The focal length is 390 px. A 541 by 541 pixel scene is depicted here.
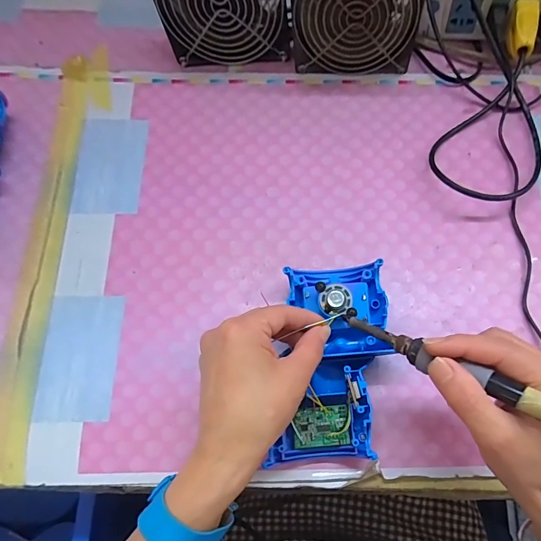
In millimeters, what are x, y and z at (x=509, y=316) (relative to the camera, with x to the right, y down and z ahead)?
(214, 41, 320)

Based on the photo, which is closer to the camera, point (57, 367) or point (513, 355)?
point (513, 355)

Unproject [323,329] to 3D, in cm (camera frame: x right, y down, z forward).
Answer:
(4.1, 4.5, 28.8)

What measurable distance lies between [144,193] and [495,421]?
1.202 feet

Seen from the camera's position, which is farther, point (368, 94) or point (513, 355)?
point (368, 94)

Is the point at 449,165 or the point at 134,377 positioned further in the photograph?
the point at 449,165

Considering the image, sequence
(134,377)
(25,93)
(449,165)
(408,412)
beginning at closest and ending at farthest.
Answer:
1. (408,412)
2. (134,377)
3. (449,165)
4. (25,93)

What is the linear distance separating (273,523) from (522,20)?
1.988 ft

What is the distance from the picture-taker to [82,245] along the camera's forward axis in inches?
15.80

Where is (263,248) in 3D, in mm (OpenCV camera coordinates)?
(-3, -18, 381)

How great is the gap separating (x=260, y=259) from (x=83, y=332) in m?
0.17

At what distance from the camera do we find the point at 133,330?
358 millimetres

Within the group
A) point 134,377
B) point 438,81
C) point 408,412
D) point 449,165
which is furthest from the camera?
point 438,81

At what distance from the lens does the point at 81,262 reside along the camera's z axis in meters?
0.39

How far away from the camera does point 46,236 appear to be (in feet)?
1.34

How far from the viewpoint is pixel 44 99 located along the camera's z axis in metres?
0.48

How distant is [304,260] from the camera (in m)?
0.37

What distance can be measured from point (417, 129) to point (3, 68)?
0.44 m

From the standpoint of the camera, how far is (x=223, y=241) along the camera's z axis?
15.23 inches

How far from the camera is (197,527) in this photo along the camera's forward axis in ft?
0.68

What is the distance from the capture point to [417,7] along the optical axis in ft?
1.26

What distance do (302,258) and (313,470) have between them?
0.19m

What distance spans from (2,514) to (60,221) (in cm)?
30.5
